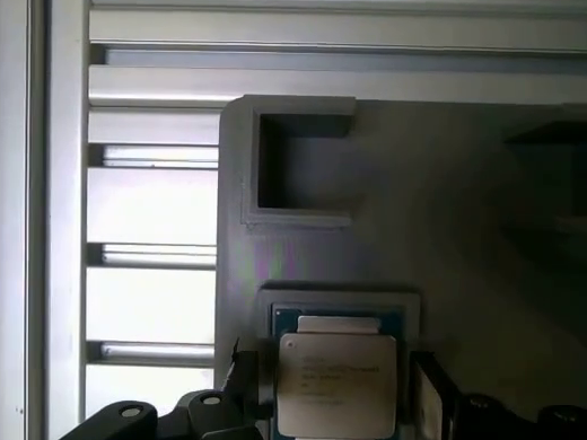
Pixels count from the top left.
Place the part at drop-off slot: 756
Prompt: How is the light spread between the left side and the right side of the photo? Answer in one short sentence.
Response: The left side is very bright and washed out, while the right side is dark.

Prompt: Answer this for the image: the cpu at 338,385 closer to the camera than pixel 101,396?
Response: Yes.

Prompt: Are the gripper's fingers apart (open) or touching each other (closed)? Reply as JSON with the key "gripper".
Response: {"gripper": "open"}

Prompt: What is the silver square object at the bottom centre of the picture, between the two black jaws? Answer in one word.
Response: CPU

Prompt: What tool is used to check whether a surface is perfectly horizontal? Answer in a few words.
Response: A spirit level

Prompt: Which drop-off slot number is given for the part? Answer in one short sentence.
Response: The part should go to drop-off slot 756.

